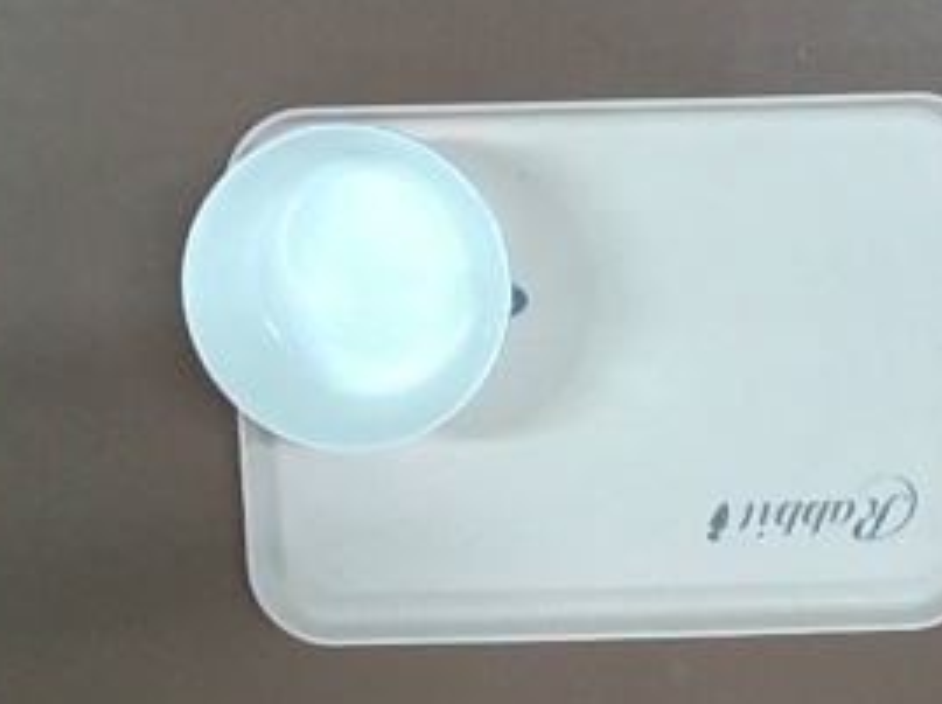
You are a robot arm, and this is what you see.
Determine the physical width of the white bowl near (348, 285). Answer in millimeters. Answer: Close to 118 millimetres.
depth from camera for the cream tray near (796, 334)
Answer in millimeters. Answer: I'd estimate 551 millimetres.
